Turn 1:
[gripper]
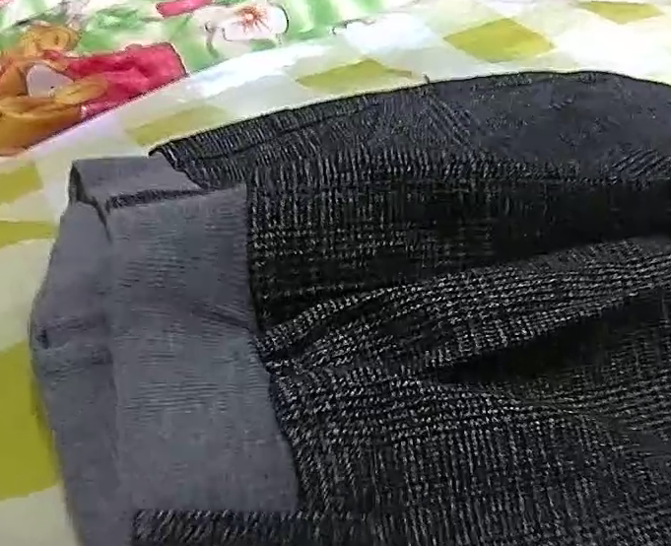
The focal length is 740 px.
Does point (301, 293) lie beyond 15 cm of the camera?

yep

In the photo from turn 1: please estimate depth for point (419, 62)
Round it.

45 cm

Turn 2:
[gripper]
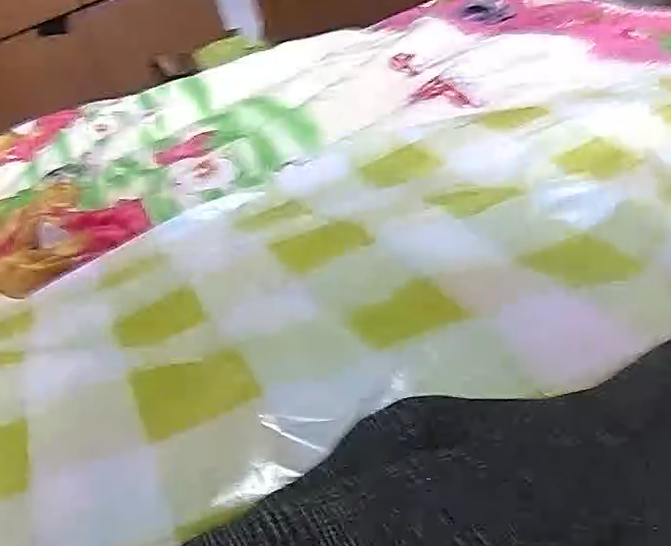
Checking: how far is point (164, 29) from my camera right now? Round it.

212 cm

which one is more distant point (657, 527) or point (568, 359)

point (568, 359)

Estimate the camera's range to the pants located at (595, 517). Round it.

22 cm

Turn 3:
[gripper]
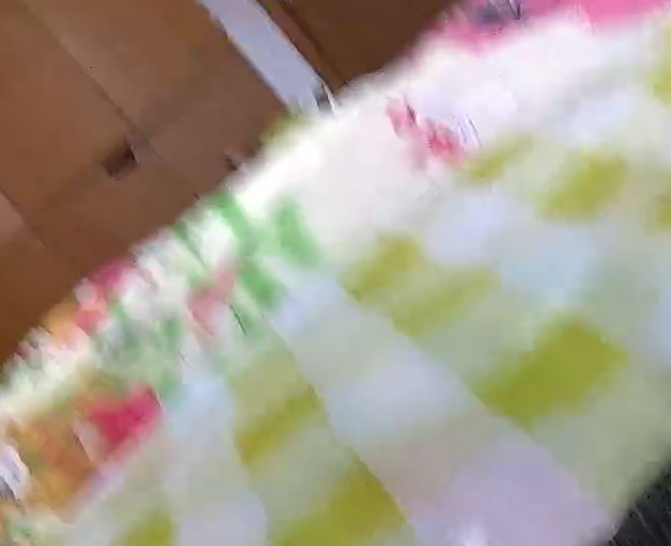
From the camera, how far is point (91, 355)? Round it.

91 cm

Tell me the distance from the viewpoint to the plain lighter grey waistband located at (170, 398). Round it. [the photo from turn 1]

17 cm

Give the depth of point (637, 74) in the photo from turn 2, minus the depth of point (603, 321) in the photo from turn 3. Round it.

40 cm

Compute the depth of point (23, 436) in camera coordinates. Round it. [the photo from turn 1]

19 cm

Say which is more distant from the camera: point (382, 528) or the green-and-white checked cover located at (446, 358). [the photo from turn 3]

the green-and-white checked cover located at (446, 358)

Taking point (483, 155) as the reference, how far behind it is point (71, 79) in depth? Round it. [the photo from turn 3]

151 cm

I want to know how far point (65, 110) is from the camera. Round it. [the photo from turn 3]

205 cm

